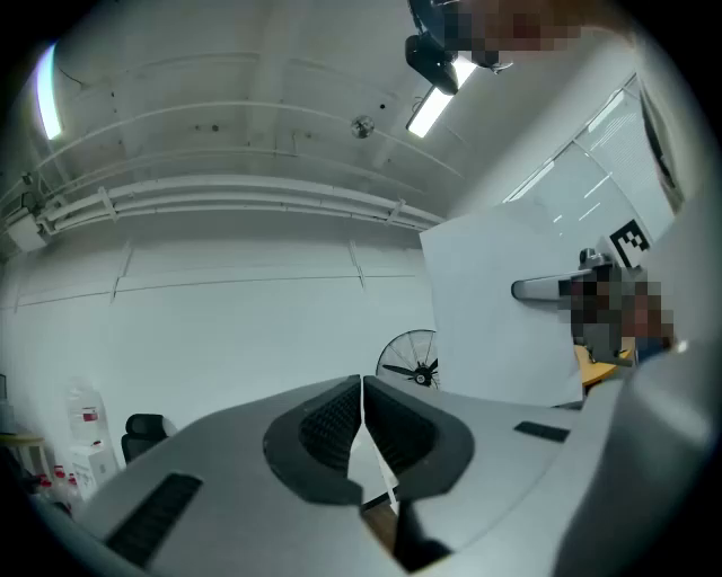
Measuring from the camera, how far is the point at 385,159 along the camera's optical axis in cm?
210.3

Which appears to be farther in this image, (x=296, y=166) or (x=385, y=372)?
(x=296, y=166)

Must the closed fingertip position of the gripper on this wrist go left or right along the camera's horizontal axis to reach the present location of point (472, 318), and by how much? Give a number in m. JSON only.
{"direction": "right", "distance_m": 0.145}

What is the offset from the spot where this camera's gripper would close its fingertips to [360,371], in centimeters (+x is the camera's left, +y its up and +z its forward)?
(1.1, -64.9, 126.6)

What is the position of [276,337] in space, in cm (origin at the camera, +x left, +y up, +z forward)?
(65.8, -37.8, 123.4)

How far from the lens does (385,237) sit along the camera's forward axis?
2.37 m

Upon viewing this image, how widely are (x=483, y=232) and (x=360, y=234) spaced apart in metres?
2.08

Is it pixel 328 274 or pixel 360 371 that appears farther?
pixel 328 274

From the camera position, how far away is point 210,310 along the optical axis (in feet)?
3.56

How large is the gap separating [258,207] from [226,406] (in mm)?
1616

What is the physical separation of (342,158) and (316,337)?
7.756ft

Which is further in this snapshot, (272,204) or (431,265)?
(272,204)

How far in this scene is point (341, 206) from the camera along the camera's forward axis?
1605 mm

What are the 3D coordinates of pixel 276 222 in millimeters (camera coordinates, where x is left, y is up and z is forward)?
(952, 764, 1749)

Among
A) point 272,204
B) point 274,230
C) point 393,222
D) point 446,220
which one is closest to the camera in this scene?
point 272,204

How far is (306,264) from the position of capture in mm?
1669

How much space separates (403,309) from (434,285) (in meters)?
1.69

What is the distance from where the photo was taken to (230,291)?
1222 millimetres

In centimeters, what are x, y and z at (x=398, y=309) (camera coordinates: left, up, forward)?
(-42.2, -22.1, 185.8)

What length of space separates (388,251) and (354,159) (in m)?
1.45

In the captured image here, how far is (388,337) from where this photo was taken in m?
1.64

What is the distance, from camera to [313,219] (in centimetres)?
198.5

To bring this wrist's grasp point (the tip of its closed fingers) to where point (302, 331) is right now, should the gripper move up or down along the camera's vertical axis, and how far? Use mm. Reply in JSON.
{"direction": "down", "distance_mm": 296}

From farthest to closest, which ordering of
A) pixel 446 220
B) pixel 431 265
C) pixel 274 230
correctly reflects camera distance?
pixel 446 220
pixel 274 230
pixel 431 265

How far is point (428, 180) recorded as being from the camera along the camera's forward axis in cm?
249.4

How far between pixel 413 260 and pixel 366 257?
79.0 cm

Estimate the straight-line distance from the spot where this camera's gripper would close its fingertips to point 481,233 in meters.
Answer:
0.23
